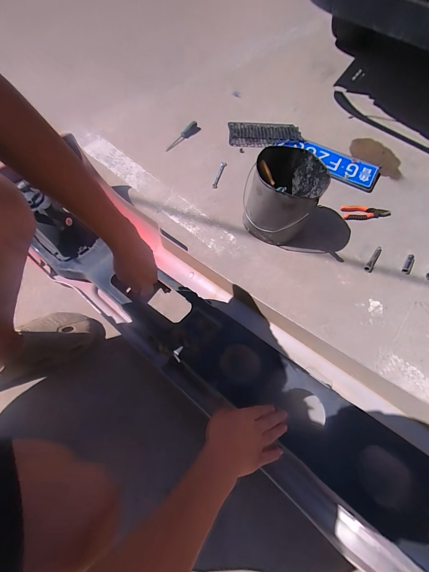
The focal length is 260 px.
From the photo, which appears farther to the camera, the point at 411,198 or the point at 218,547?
the point at 411,198

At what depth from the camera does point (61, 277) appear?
76.7 centimetres

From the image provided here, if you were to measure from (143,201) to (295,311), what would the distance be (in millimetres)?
665

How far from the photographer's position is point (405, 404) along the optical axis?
53.6 centimetres

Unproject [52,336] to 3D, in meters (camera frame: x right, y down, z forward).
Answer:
(-0.392, 0.123, 0.634)

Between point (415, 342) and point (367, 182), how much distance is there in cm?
65.2

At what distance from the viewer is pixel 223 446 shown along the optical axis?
1.110 feet

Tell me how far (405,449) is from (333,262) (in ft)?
1.926

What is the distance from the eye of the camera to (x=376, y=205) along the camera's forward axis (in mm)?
1011

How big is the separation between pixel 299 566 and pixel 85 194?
0.788 meters

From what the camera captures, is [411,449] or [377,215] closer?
[411,449]

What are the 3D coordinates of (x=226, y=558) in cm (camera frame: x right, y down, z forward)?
(2.5, 55.2, 53.0)

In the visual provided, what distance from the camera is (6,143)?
0.957 ft

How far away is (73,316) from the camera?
0.693 m

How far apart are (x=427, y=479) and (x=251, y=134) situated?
3.993ft

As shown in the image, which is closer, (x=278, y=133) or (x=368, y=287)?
(x=368, y=287)

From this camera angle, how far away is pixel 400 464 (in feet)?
1.403

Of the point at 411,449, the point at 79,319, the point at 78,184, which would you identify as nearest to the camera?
the point at 78,184

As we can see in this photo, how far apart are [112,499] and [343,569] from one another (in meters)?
0.554

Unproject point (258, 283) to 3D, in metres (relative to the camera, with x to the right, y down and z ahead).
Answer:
(0.141, -0.009, 0.843)

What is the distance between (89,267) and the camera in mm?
739

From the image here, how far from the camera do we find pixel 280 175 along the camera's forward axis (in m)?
0.897

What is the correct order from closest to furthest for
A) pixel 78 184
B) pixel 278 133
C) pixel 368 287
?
1. pixel 78 184
2. pixel 368 287
3. pixel 278 133
